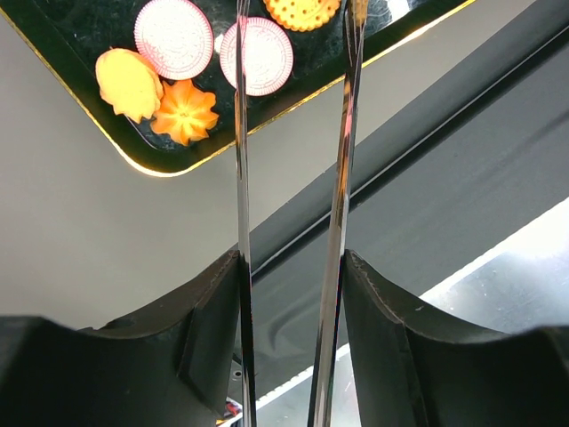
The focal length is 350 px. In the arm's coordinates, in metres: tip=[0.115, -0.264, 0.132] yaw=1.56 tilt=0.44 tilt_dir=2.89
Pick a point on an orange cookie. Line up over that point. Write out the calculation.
Orange cookie: at (297, 15)
Spot straight below the gripper: (275, 170)
Error right in the image ~ 0.015 m
Error up in the image ~ 0.099 m
Image right, in the arm's axes = (cos(yaw), sin(yaw)) = (cos(1.56), sin(1.56)) = (0.011, 1.000)
Image up, in the arm's axes = (-sin(yaw), cos(yaw)) = (-1.000, 0.011)
Move = error right * image right + error up * image up = 0.015 * (0.011, 1.000) + 0.099 * (-1.000, 0.011) = (-0.099, 0.016) m
Target = tip + move = (0.115, -0.264) + (-0.099, 0.016) = (0.016, -0.248) m
Distance to move = sqrt((-0.099)**2 + 0.016**2) = 0.100 m
Lined up to begin with (within 0.02 m)? 0.100 >= 0.02, so no
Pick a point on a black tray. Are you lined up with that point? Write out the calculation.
Black tray: at (68, 33)
Spot straight below the gripper: (275, 170)
Error right in the image ~ -0.120 m
Error up in the image ~ 0.093 m
Image right, in the arm's axes = (cos(yaw), sin(yaw)) = (cos(1.56), sin(1.56)) = (0.011, 1.000)
Image up, in the arm's axes = (-sin(yaw), cos(yaw)) = (-1.000, 0.011)
Move = error right * image right + error up * image up = -0.120 * (0.011, 1.000) + 0.093 * (-1.000, 0.011) = (-0.094, -0.119) m
Target = tip + move = (0.115, -0.264) + (-0.094, -0.119) = (0.021, -0.383) m
Distance to move = sqrt((-0.094)**2 + (-0.119)**2) = 0.152 m
Lined up (within 0.02 m)? 0.152 >= 0.02, so no
